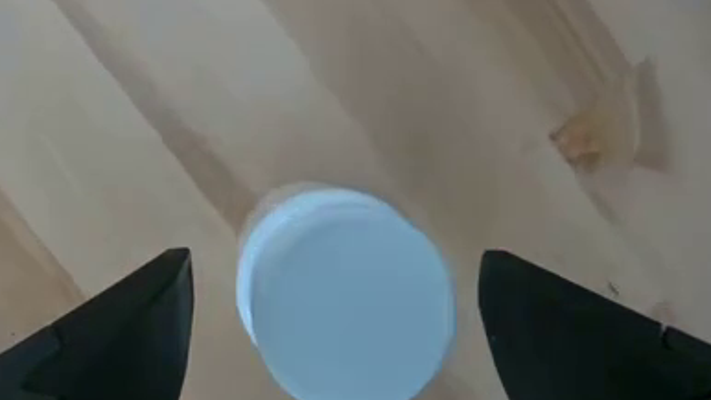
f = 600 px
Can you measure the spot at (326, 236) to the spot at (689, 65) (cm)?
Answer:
Looks like 15.8 cm.
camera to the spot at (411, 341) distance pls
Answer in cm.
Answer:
It's about 11.4 cm away.
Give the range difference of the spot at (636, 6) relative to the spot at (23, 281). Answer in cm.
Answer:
About 3.9 cm further away.
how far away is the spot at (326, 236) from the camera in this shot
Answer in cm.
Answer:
It's 11.1 cm away.
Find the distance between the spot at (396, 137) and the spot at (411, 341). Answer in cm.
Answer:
Close to 8.5 cm.
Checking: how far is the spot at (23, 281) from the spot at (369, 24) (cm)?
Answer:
Just about 12.8 cm.
